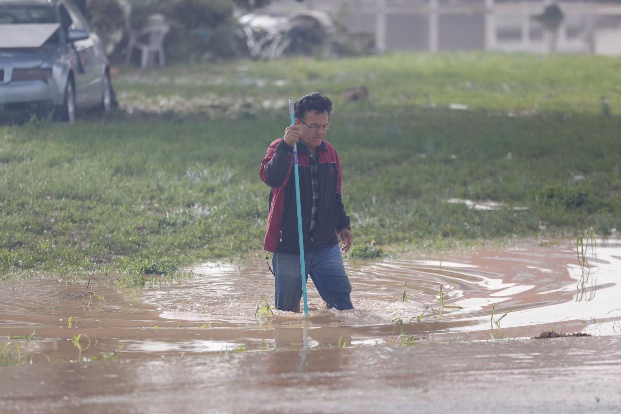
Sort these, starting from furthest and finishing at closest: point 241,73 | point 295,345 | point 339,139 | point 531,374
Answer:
point 241,73 → point 339,139 → point 295,345 → point 531,374

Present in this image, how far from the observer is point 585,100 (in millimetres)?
33562

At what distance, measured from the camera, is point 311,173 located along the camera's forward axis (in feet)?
35.9

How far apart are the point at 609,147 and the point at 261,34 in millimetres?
39750

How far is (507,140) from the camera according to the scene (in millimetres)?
24266

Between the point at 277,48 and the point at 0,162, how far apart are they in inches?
1611

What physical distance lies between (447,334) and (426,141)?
1368 cm

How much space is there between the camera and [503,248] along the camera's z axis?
16531mm

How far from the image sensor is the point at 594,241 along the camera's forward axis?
1647cm

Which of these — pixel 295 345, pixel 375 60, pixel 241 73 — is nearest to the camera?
pixel 295 345

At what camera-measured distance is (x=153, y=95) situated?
3397 cm

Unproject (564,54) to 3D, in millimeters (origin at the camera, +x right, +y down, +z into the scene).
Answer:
(8725, -5238, 57812)

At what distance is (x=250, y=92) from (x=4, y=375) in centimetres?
2779

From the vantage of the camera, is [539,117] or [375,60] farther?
[375,60]

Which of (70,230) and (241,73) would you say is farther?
(241,73)

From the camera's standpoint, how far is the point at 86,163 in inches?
771

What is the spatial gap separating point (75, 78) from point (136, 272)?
435 inches

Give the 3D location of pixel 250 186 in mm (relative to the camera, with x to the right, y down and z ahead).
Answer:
(-693, -230, 19359)

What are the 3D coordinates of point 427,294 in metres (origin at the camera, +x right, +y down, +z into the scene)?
(0.91, 0.68, 13.18)

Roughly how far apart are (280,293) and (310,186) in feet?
2.50

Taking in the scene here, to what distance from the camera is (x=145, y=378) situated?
8.05 metres

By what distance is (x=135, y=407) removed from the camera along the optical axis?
7266 mm

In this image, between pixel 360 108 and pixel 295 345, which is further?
pixel 360 108
